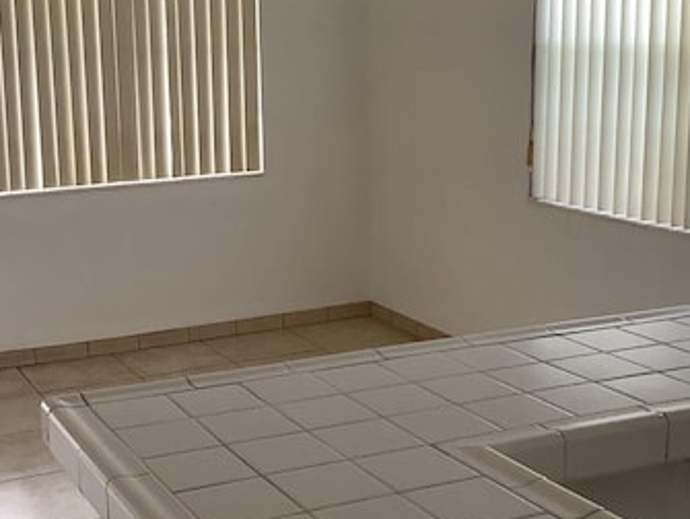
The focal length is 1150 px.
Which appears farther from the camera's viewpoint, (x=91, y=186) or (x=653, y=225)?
(x=91, y=186)

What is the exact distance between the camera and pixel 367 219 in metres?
5.89

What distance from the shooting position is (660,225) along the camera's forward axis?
13.4 feet

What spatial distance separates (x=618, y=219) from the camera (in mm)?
4260

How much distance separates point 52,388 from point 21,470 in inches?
35.4

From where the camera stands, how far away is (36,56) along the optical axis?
492 centimetres

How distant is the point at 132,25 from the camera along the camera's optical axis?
16.8 feet

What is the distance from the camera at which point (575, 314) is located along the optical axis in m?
4.57

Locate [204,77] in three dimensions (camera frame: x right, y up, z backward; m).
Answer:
(-0.66, 0.86, -5.35)

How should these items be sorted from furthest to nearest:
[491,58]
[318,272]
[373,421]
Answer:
[318,272]
[491,58]
[373,421]

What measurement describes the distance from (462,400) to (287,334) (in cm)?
408

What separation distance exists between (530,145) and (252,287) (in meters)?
1.65

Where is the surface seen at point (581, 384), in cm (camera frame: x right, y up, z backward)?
(33, -17, -165)

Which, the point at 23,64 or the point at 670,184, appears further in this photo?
the point at 23,64

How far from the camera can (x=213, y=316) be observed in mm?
5564

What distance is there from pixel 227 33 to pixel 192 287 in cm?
121

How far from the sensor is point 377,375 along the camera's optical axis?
1.72 meters

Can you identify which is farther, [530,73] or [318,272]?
[318,272]

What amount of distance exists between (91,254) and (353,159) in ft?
4.64

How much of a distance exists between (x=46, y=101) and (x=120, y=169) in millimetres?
465

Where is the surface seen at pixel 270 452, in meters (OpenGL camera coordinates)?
(-0.09, -0.24, -1.43)

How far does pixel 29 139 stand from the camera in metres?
4.97

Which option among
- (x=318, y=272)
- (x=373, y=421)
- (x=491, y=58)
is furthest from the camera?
(x=318, y=272)
